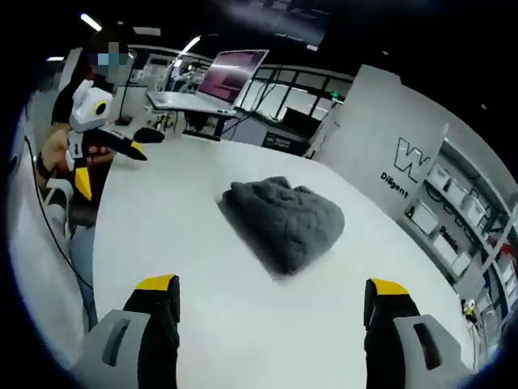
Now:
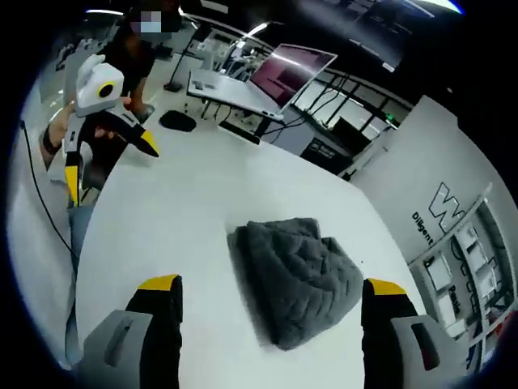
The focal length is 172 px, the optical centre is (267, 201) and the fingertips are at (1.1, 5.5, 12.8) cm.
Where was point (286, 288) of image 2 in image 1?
[275, 215]
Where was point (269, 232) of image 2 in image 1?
[249, 185]
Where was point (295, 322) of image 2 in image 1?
[293, 238]
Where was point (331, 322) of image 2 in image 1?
[325, 239]
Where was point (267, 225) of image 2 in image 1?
[247, 183]
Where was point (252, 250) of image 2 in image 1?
[240, 200]
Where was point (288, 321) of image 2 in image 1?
[287, 238]
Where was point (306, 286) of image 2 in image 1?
[290, 212]
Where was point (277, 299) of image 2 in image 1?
[270, 224]
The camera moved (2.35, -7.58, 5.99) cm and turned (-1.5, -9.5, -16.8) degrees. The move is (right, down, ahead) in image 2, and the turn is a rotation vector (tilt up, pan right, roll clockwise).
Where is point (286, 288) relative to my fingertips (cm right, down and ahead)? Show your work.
In image 1: (275, 215)
Lens distortion: too large to triangulate
Estimated depth ≈ 17.2 cm
Right of the camera ≈ 2.1 cm
Down from the camera ≈ 9.6 cm
From the fingertips = (right, down, depth) − fingertips = (2.1, 9.6, 17.2) − (1.1, 5.5, 12.8) = (1.0, 4.1, 4.4) cm
Between the fingers? no
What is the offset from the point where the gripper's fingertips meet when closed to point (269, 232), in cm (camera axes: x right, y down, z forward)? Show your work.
In image 1: (249, 185)
Lens distortion: small
Corrected for the turn = (249, 185) rotated by (1.5, 9.5, 16.8) degrees = (283, 180)
Disparity in y = 180 − 232 = -52 px
Pixels from centre = 180 − 201 = -21 px
Depth = (focal length × move down − pixels from centre × move ahead) ÷ disparity = (172 × (-7.58) − (-21) × 5.99) ÷ (-52) = (-1303.76 − (-125.79)) ÷ (-52) = -1177.97 ÷ (-52) = 22.7 cm
Right of the camera = (x − centre x) × depth ÷ focal length = (269 − 267) × 22.7 ÷ 172 = 0.3 cm
Down from the camera = (y − centre y) × depth ÷ focal length = (232 − 201) × 22.7 ÷ 172 = 4.1 cm
From the fingertips = (right, down, depth) − fingertips = (0.3, 4.1, 22.7) − (1.1, 5.5, 12.8) = (-0.8, -1.4, 9.9) cm
Between the fingers? no
